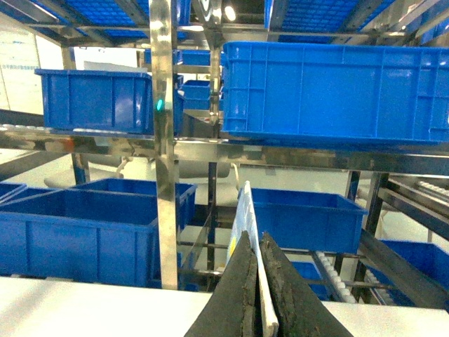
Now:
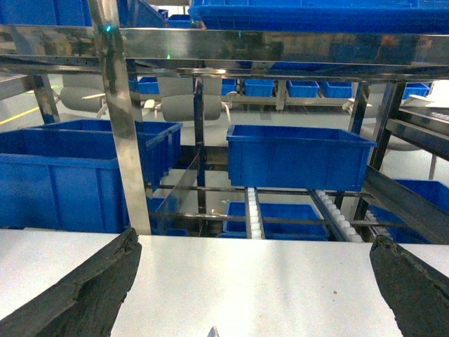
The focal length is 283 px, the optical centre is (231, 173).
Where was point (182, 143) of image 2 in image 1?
[196, 202]
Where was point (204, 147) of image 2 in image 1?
[216, 206]
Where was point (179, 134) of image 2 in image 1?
[194, 194]
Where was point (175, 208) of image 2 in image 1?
[192, 264]
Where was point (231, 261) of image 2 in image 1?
hidden
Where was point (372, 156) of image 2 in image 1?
[367, 220]
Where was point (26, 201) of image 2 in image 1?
[73, 257]
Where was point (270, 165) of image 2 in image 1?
[275, 227]
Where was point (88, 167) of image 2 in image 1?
[128, 230]
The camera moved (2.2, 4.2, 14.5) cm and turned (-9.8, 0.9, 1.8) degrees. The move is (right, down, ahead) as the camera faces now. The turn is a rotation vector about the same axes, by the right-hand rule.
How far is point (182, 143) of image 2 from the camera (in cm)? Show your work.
Match in image 1: (196, 202)
Lens distortion: small
Without the rotation = (196, 202) rotated by (9.8, -0.9, -1.8) degrees = (192, 155)
Disparity in y = 155 − 143 = 12 px
Pixels from centre = 155 − 173 = -18 px
Depth = (focal length × move down − pixels from centre × move ahead) / disparity = (283 × 4.2 − (-18) × 14.5) / 12 = (1188.6 − (-261)) / 12 = 1449.6 / 12 = 120.8 cm
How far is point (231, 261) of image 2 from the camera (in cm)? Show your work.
Match in image 1: hidden, so can't triangulate
Depth by eye ≈ 47.4 cm
